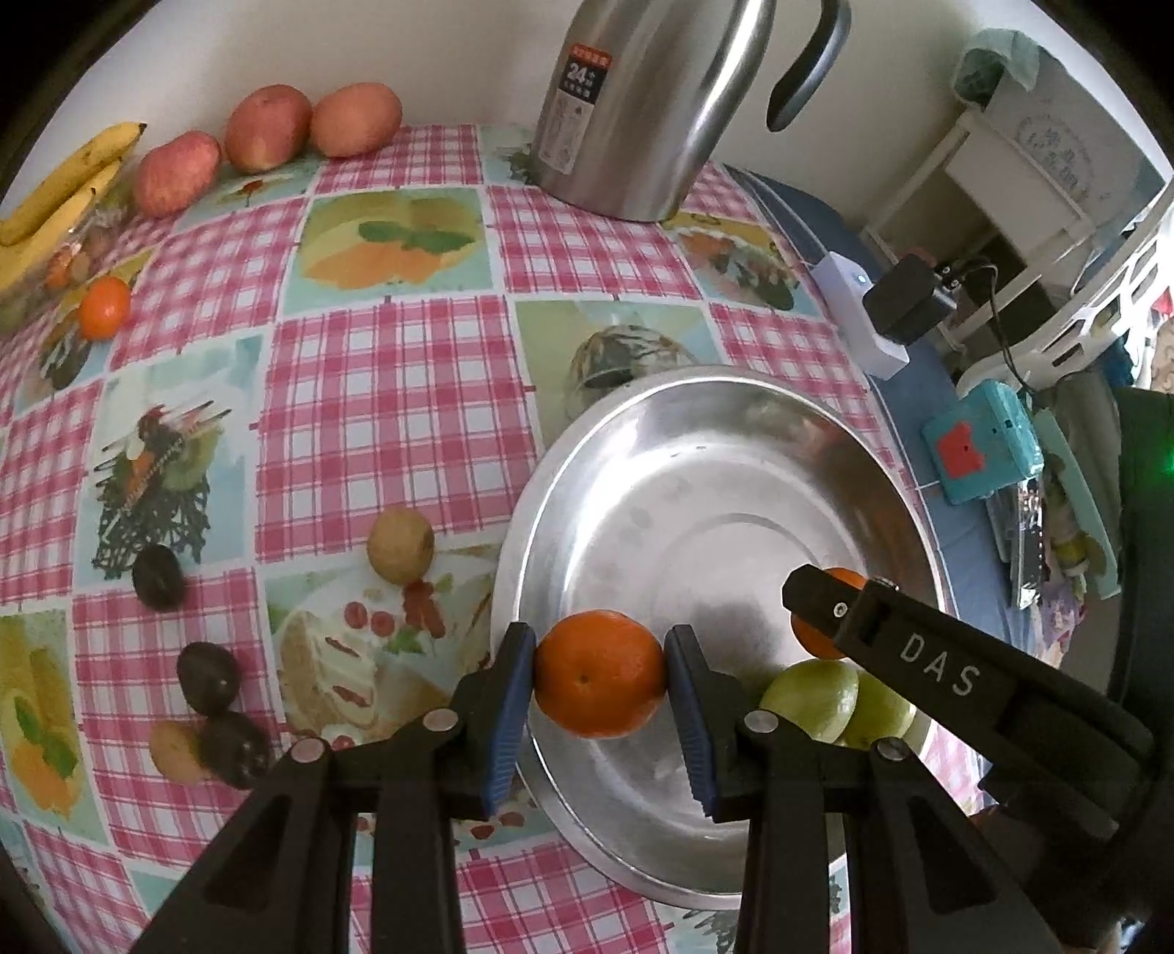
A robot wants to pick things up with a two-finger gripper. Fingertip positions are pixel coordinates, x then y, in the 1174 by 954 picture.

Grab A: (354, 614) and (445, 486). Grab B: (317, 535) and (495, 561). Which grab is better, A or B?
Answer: A

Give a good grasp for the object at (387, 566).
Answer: [[399, 480], [409, 632]]

